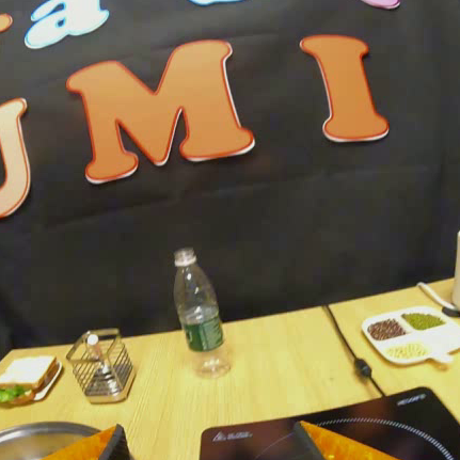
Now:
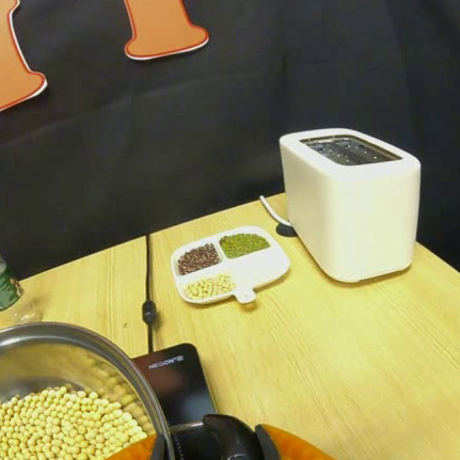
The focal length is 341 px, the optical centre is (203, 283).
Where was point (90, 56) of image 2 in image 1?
[290, 125]
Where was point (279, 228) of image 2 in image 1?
[444, 310]
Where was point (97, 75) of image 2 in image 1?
[295, 146]
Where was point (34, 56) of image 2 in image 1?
[245, 112]
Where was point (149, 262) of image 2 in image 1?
[338, 328]
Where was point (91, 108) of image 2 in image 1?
[291, 179]
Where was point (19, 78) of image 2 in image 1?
[229, 131]
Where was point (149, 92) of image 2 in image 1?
[338, 173]
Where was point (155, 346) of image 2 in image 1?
[370, 397]
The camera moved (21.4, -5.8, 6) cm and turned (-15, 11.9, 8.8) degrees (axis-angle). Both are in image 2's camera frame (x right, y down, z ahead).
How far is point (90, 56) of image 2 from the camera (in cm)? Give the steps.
Same point in image 1: (290, 125)
Lens distortion: too large to triangulate
Estimated depth: about 48.3 cm
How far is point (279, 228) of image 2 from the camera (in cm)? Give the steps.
Same point in image 1: (444, 310)
Lens distortion: too large to triangulate
Estimated depth: about 53.9 cm
